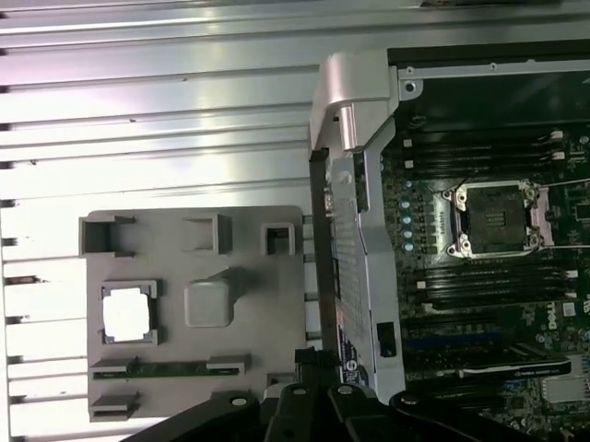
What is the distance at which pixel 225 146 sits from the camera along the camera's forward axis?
1.238ft

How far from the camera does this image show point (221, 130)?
37.8cm

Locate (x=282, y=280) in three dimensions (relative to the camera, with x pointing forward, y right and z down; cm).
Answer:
(36.8, -1.2, 5.5)

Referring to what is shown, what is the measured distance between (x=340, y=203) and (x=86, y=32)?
1.080 ft

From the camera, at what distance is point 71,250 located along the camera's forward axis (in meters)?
0.370

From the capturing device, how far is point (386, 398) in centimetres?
20.1

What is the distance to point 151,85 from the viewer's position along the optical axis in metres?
0.378

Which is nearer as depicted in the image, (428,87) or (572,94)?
(428,87)

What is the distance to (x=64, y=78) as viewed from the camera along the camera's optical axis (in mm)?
376

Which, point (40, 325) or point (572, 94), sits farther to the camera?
point (40, 325)

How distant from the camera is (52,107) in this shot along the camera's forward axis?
0.375 meters

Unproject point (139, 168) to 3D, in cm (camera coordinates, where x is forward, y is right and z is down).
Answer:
(37.4, -16.0, -5.8)

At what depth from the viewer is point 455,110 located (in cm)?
30.0

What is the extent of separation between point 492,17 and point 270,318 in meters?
0.401

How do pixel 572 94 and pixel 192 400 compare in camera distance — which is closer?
pixel 572 94

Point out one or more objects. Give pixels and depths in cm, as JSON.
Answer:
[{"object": "narrow green strip", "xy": [171, 369], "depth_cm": 34.8}, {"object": "rounded gray block", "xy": [210, 302], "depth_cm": 22.8}]

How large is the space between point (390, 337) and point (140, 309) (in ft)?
0.813

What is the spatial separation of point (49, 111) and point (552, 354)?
1.717 feet
